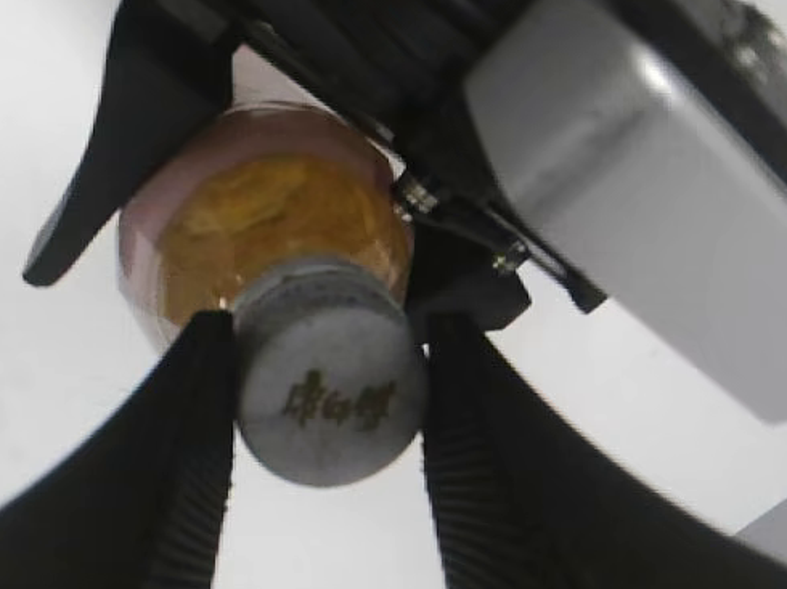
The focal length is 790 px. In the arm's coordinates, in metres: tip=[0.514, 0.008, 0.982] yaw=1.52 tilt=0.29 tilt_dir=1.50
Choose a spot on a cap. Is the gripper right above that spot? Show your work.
Cap: pixel (330, 392)
Where the gripper would land: (333, 375)
Error right in the picture ≈ -0.002 m
Error up in the picture ≈ 0.002 m
Picture right, in the arm's axes = (cos(yaw), sin(yaw)) = (cos(1.52), sin(1.52)) = (0.051, 0.999)
Picture up, in the arm's axes = (-sin(yaw), cos(yaw)) = (-0.999, 0.051)
Move = error right × picture right + error up × picture up = -0.002 × (0.051, 0.999) + 0.002 × (-0.999, 0.051) = (-0.002, -0.002) m
New position = tip + move = (0.514, 0.008) + (-0.002, -0.002) = (0.512, 0.006) m
Length of the move = √((-0.002)² + (-0.002)²) = 0.003 m
Lined up (within 0.02 m)? 0.003 < 0.02, so yes
